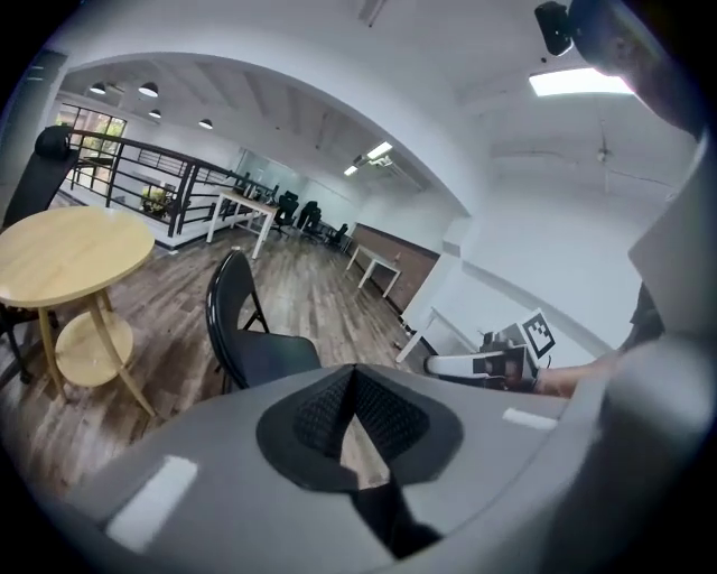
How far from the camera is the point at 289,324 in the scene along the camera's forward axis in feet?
4.91

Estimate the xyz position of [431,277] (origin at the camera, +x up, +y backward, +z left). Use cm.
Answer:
(10.2, -276.0, -132.0)

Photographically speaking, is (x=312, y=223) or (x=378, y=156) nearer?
(x=378, y=156)

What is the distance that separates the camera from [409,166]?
361.7cm

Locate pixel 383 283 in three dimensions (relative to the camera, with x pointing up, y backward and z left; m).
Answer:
(0.007, -4.151, -0.705)

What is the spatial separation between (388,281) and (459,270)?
1793 mm

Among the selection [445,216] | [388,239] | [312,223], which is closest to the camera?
[445,216]

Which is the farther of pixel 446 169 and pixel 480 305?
pixel 480 305

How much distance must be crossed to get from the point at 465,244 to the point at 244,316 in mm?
2926

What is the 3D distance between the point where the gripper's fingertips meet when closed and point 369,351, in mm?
1793

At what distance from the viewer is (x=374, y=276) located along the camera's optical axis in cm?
455.6

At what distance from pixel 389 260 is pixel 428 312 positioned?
6.433 ft

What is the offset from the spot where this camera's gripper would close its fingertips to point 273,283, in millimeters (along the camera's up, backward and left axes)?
(57, -1887, 1029)

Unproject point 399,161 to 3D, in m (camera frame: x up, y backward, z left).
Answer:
(2.988, -3.557, -1.083)

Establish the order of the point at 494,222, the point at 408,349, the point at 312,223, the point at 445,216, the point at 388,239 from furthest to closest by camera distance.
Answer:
1. the point at 312,223
2. the point at 388,239
3. the point at 445,216
4. the point at 494,222
5. the point at 408,349

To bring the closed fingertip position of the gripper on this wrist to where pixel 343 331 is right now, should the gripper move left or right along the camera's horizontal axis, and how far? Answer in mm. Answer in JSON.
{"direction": "left", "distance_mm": 144}

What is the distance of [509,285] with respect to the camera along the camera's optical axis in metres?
1.72

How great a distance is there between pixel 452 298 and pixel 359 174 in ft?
17.53

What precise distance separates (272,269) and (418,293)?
7.959 feet

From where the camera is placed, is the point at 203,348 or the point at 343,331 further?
the point at 343,331

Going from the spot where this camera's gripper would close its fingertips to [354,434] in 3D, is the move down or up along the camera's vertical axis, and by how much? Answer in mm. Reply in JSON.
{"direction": "down", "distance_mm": 920}

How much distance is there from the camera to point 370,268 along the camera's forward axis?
354.4 cm

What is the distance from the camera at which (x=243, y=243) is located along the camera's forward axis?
251.7 centimetres

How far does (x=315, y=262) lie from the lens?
12.171 feet

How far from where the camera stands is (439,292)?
2539 mm

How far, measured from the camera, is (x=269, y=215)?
2.08 m

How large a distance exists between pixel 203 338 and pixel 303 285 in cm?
158.7
